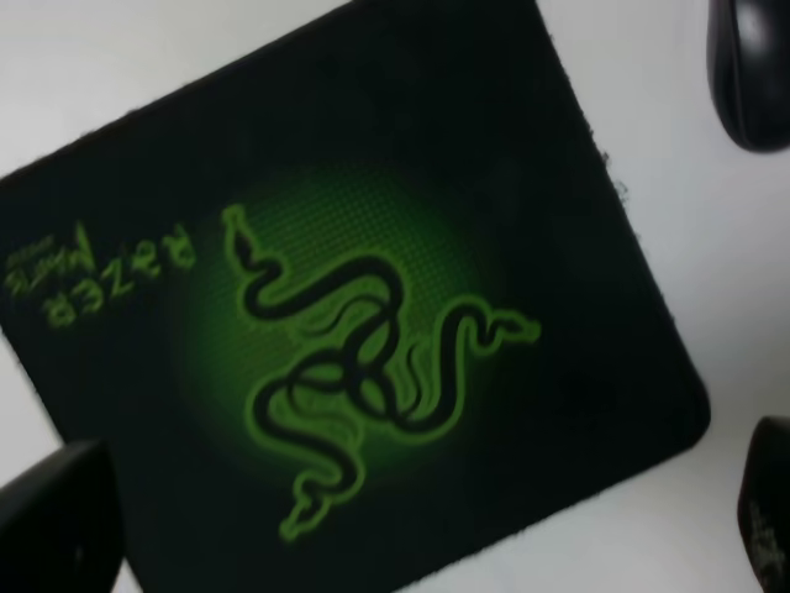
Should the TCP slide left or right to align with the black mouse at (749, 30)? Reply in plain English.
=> Relative to the gripper, the black mouse at (749, 30) is on the right.
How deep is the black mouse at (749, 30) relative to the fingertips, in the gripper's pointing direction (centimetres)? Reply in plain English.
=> Moving straight along its axis, the tool tip reaches the level of the black mouse at (749, 30) after 23.6 cm.
